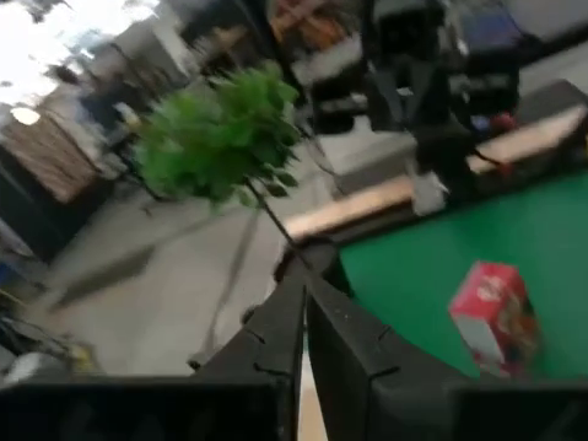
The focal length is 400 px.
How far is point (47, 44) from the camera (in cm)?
462.9
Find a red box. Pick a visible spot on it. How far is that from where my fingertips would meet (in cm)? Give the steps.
Where the fingertips would meet: pixel (304, 294), depth ≈ 11.0 cm
Red box: pixel (491, 312), depth ≈ 38.0 cm
Forward = object depth - fingertip depth = 38.0 - 11.0 = 27.0 cm
Right of the fingertips ≈ 20.6 cm
Down from the fingertips ≈ 6.5 cm
Straight-line distance = √(forward² + right² + down²) = √(27.0² + 20.6² + 6.5²) = 34.6 cm
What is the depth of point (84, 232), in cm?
556.9
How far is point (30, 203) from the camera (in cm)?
481.0
